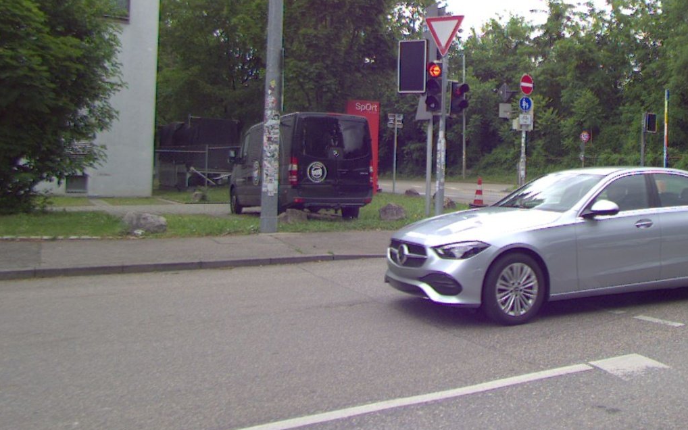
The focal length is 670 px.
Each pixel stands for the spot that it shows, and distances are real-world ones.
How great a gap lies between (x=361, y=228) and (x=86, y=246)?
4970mm

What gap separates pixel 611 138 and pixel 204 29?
27525mm

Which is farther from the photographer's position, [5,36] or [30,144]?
[30,144]

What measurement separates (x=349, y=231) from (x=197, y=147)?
2073cm

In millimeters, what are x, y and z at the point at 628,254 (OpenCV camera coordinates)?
(2889, 397, 6528)

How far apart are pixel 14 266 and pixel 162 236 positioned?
283 cm

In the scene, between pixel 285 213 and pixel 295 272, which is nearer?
pixel 295 272

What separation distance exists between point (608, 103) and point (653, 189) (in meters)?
45.2

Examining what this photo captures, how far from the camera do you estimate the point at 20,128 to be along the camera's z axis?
14.3 m

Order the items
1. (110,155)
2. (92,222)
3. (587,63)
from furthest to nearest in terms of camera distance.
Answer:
(587,63), (110,155), (92,222)

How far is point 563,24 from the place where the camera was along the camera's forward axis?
1757 inches

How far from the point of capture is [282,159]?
1417cm

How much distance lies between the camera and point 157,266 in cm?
942

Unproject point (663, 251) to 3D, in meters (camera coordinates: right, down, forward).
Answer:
(3.32, 0.38, 6.64)

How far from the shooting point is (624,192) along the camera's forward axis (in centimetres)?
669

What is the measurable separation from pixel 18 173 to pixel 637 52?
1590 inches

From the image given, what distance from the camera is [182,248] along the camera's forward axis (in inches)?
403

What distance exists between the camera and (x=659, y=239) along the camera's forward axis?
6.62 m

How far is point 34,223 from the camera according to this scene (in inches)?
474

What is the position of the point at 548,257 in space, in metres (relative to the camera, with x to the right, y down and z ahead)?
(1.95, 0.40, 6.20)

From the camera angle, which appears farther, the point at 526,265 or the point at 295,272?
the point at 295,272

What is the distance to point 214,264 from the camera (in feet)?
31.8

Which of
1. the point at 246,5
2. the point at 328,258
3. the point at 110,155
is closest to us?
the point at 328,258
